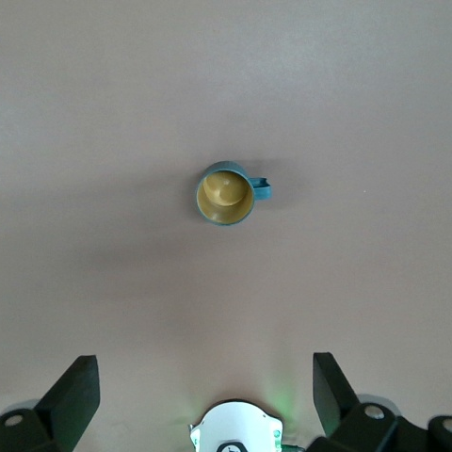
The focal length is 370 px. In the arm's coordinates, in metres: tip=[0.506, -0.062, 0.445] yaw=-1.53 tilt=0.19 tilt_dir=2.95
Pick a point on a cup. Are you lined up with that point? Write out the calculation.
Cup: pixel (228, 194)
Where the gripper would land: (232, 183)
Error right in the picture: about -0.007 m
Error up in the picture: about -0.018 m
Picture right, in the arm's axes = (cos(yaw), sin(yaw)) = (cos(-1.53), sin(-1.53)) = (0.041, -0.999)
Picture up, in the arm's axes = (-sin(yaw), cos(yaw)) = (0.999, 0.041)
Move = error right * picture right + error up * picture up = -0.007 * (0.041, -0.999) + (-0.018) * (0.999, 0.041) = (-0.018, 0.006) m
Target = tip + move = (0.506, -0.062) + (-0.018, 0.006) = (0.488, -0.056) m
Distance to move = sqrt((-0.018)^2 + 0.006^2) = 0.019 m
Lined up (within 0.02 m)? 0.019 < 0.02, so yes
